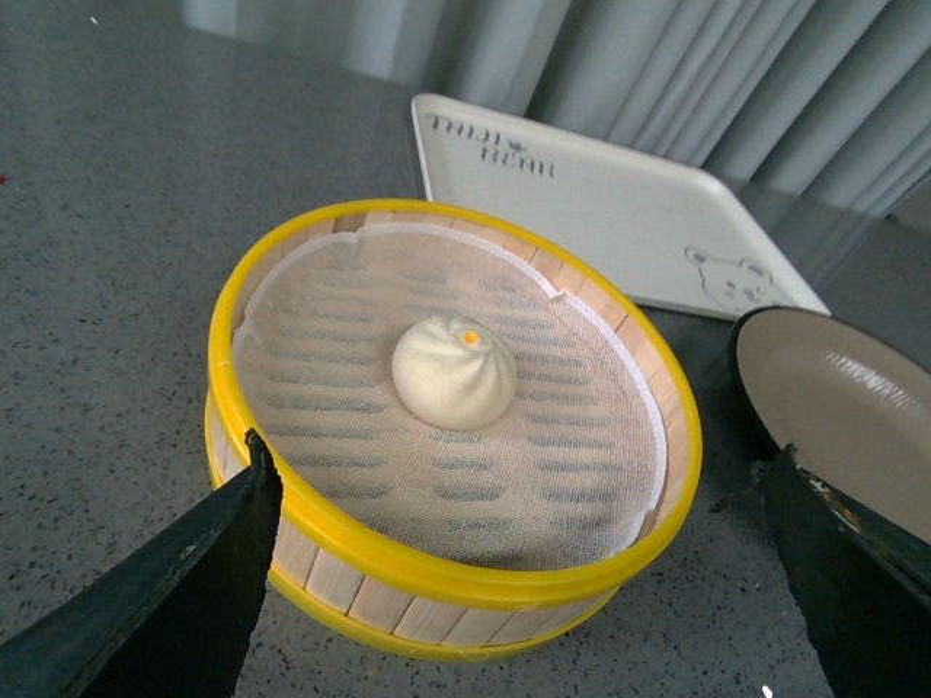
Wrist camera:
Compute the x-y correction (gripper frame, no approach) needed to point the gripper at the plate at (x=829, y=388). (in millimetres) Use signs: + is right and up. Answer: 254, -156
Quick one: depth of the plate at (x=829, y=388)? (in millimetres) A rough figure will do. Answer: 413
